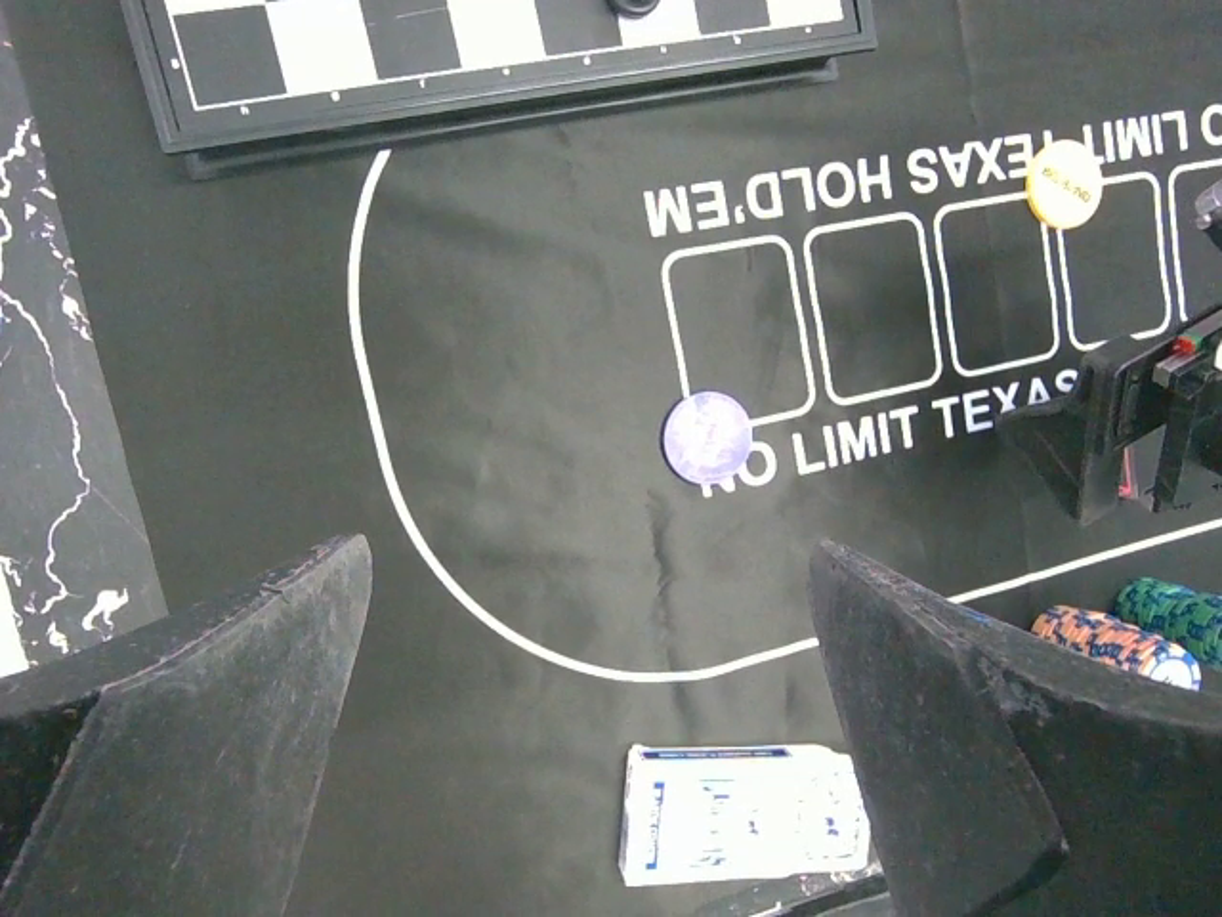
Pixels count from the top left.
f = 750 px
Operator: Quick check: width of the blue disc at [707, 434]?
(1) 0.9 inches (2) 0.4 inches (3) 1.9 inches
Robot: 3
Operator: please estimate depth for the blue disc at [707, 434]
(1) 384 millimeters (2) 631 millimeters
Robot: 1
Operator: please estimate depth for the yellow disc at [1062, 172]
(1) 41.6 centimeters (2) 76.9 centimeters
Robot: 1
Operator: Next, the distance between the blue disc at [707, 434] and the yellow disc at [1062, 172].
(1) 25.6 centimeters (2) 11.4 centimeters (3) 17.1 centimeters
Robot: 1
